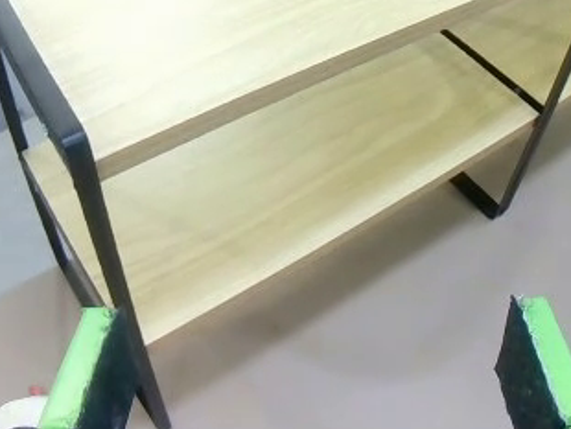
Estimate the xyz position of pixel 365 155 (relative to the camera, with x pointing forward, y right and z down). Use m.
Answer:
(0.534, 0.064, -0.047)

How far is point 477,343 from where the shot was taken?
61.1cm

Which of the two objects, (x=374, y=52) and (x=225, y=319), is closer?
(x=374, y=52)

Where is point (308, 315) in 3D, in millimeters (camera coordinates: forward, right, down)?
(624, 21, 96)

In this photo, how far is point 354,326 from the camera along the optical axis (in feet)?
2.031

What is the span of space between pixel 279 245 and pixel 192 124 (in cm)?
19.5

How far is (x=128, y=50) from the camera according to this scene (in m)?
0.321

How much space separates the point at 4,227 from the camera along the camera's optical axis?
1.562 meters

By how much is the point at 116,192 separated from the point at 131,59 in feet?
0.655

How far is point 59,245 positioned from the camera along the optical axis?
1.940 ft

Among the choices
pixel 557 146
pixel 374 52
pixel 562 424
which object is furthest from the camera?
pixel 557 146

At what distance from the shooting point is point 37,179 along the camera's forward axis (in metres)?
0.490

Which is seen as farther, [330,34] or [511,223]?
[511,223]

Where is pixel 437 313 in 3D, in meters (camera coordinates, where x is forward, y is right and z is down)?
(0.629, 0.145, 0.097)

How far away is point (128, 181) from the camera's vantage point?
1.664 ft

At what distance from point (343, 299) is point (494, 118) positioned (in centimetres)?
22.1

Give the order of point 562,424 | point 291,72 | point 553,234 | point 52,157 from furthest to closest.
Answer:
point 553,234
point 52,157
point 291,72
point 562,424

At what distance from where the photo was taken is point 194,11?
0.342 m

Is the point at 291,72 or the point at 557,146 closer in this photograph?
the point at 291,72

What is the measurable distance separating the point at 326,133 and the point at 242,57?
23.1 cm

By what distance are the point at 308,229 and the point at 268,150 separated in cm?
8.2

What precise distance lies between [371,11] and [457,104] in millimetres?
247

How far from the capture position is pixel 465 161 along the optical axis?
535 millimetres
